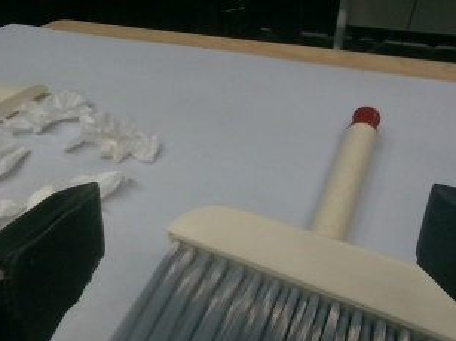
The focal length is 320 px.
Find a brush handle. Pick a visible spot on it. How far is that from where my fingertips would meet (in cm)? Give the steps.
Where the fingertips would meet: at (252, 202), depth ≈ 11.2 cm
Brush handle: at (337, 203), depth ≈ 20.8 cm
Ahead = object depth − fingertip depth = 20.8 − 11.2 = 9.6 cm
Right of the fingertips ≈ 6.3 cm
Down from the fingertips ≈ 0.8 cm
Total distance = √(ahead² + right² + down²) = √(9.6² + 6.3² + 0.8²) = 11.5 cm
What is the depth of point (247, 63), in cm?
38.5
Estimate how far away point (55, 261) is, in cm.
6.7
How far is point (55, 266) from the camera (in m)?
0.067
